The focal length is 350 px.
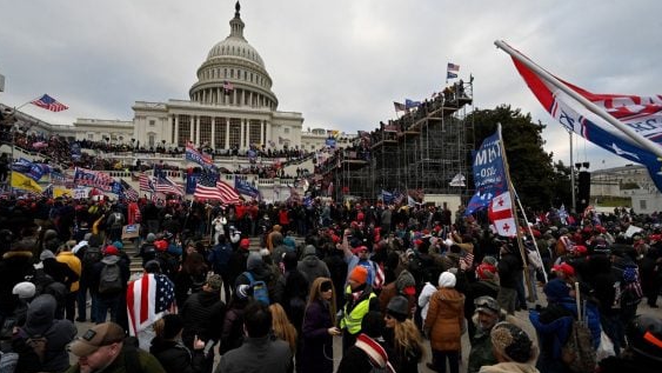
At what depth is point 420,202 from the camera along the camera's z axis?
62.2 ft

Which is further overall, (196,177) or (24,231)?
(196,177)

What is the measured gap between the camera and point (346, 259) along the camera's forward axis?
659 cm

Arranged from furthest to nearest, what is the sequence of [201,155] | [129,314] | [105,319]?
[201,155] > [105,319] > [129,314]

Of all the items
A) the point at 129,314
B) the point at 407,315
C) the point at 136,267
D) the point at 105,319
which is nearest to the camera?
the point at 407,315

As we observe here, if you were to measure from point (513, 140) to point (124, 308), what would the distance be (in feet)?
94.1

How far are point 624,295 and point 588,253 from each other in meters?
1.99

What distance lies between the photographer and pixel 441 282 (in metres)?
4.06

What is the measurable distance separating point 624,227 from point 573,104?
13.3 meters

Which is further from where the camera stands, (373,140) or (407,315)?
(373,140)

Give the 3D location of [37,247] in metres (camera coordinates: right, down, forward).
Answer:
(-5.50, 1.14, 6.44)

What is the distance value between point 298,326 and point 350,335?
25.4 inches

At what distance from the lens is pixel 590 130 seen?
3769mm

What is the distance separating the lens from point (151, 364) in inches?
86.9

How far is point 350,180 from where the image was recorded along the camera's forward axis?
29.5 m

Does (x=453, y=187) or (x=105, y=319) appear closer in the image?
(x=105, y=319)

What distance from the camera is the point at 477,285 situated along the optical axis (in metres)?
4.69

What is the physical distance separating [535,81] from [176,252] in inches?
257

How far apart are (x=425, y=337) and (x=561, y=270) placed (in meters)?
2.81

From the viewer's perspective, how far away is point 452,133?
82.4 feet

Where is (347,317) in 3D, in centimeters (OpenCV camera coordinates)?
(17, 137, 371)

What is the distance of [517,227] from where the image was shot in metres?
5.53

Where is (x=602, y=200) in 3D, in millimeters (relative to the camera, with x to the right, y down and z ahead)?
(37084, 1929, 49315)
